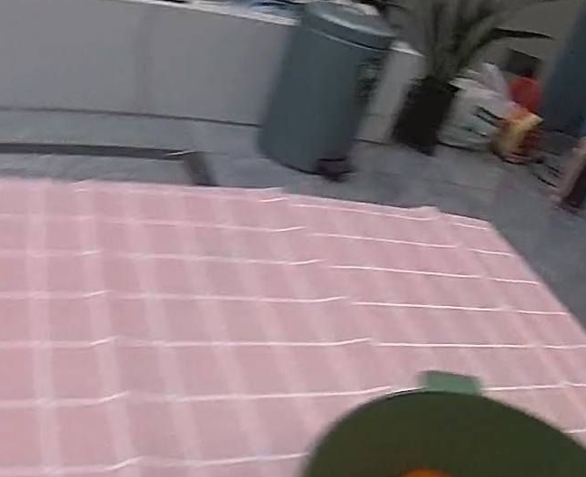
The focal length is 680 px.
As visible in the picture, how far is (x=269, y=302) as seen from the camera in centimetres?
46.9

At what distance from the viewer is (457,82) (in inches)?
83.79

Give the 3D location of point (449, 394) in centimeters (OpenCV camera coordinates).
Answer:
(7.5, 7.3, 31.0)

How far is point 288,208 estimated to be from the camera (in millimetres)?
593

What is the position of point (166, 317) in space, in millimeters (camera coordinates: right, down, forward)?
(-81, 48, 427)

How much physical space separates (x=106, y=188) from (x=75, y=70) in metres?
1.15

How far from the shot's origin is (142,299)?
435mm

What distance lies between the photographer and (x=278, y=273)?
1.658 ft

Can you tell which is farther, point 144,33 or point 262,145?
point 262,145

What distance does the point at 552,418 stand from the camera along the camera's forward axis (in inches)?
17.75

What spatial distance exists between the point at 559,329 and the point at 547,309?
0.106 feet

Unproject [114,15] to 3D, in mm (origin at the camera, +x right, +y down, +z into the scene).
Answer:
(-427, -544, 1520)

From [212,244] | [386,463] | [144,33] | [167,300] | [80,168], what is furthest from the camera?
[144,33]

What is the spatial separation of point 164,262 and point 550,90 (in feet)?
7.56

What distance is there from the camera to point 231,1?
67.50 inches

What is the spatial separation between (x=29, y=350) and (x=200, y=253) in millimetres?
164

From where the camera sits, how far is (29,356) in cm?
36.2

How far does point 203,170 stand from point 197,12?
0.40m

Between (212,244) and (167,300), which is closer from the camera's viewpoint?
(167,300)

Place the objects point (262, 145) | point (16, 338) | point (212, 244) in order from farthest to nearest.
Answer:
point (262, 145) → point (212, 244) → point (16, 338)

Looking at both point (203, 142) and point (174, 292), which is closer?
point (174, 292)

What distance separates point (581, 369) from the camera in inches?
20.54

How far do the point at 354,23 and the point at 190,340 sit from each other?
4.182ft
